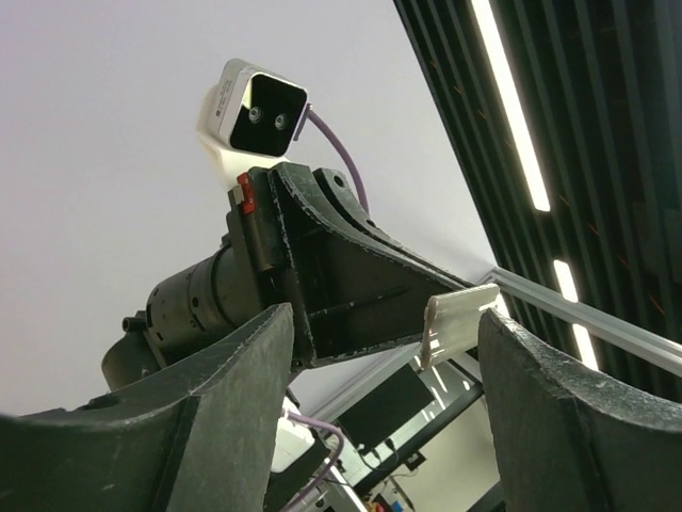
direct distance the cover at (460,320)–point (122,371): 25.3 cm
direct distance point (612,336)–point (171,46): 78.0 cm
direct distance point (162,388)–point (669,294): 265.3 cm
direct distance point (522,162)–point (471,111): 53.2 cm
distant one of point (171,46), the cover at (460,320): Point (171,46)
